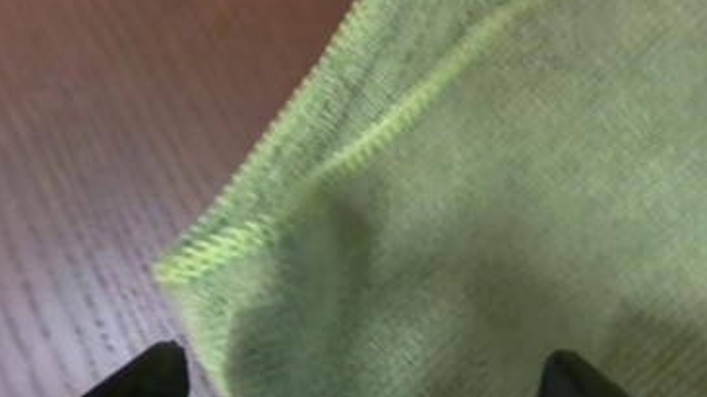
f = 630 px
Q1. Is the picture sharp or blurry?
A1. The picture is somewhat blurry, with soft detail throughout.

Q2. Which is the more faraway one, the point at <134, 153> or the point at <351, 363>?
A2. point at <134, 153>

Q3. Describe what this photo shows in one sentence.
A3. A green cloth with lighter green stitching lies on a dark brown wood-grain surface, with two dark gripper tips at the bottom edge.

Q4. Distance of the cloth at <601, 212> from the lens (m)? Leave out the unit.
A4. 0.115

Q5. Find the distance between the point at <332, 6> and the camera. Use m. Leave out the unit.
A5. 0.165

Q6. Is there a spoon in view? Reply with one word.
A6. No

